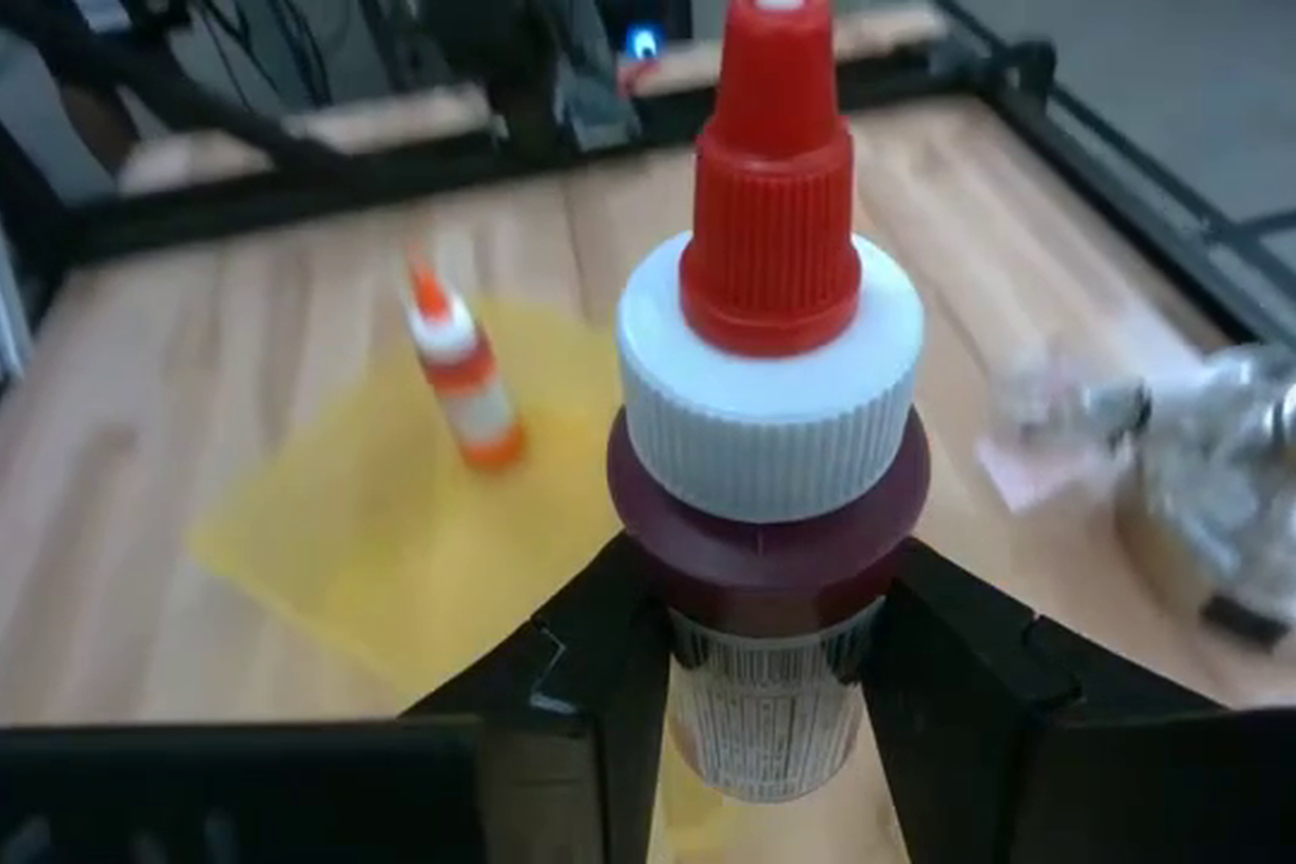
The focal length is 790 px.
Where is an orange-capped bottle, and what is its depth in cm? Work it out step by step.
Location: (454, 351)
Opposite edges: (429, 377), (491, 352)
Apparent size = √((491 - 429)² + (377 - 352)²) = 67 px
True size ≈ 3.1 cm
Depth = focal length × true size / apparent size = 790 × 3.1 / 67 = 36.6 cm
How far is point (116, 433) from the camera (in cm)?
46.5
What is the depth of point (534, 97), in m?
0.58
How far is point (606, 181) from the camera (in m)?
0.61
